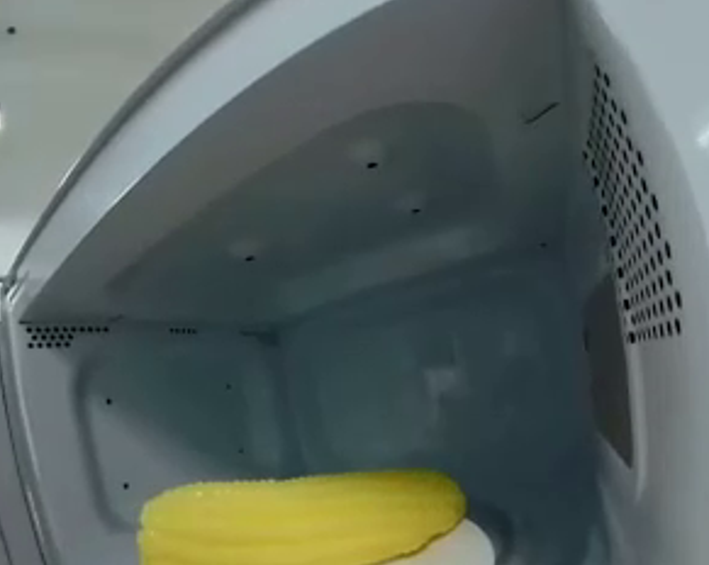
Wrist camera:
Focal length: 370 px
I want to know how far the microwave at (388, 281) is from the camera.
30.4 centimetres
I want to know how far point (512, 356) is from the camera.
27.3 centimetres
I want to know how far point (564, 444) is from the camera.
23.8 centimetres
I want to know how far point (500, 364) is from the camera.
27.6 centimetres
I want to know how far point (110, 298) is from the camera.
19.4 centimetres
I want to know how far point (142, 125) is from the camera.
11.9 centimetres
